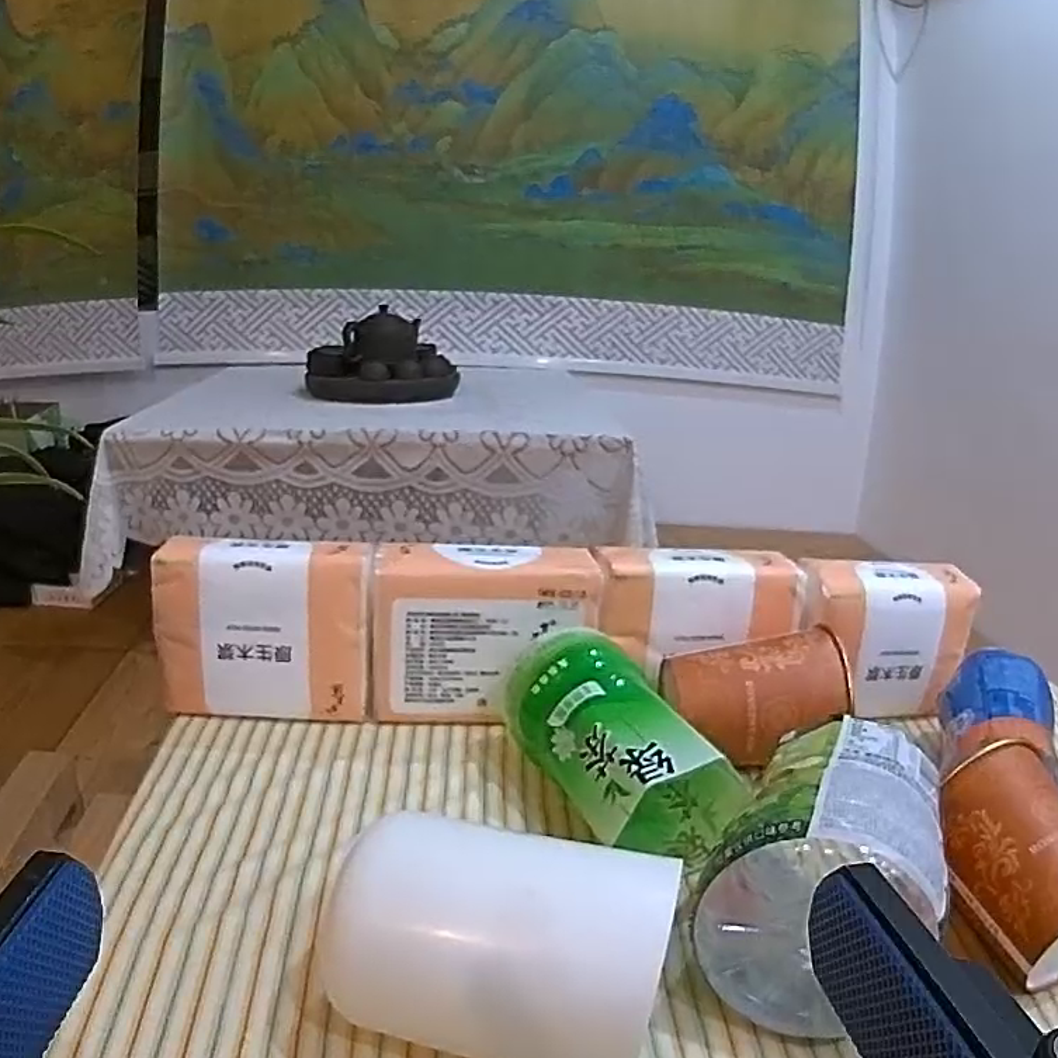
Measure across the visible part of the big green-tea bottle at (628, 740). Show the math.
Real size ≈ 5.5 cm
Endpoints: (569, 798), (666, 705)
Size in pixels = √((666 − 569)² + (798 − 705)²) = 134 px
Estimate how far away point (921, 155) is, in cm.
144.1
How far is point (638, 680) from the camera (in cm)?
36.9
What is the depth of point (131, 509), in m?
1.115
